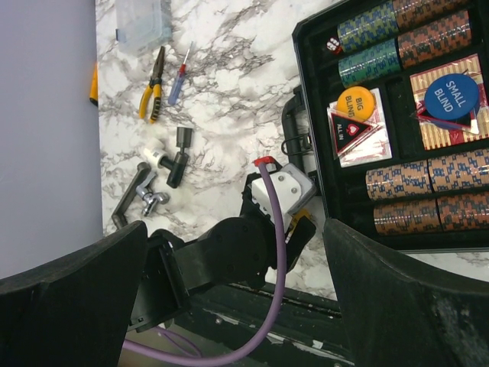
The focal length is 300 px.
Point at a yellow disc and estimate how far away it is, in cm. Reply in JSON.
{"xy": [355, 101], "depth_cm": 38.7}
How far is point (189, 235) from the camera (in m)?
0.631
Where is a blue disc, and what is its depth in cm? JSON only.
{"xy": [452, 95], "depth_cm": 31.4}
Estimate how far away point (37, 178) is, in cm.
74.0
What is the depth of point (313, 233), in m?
0.346
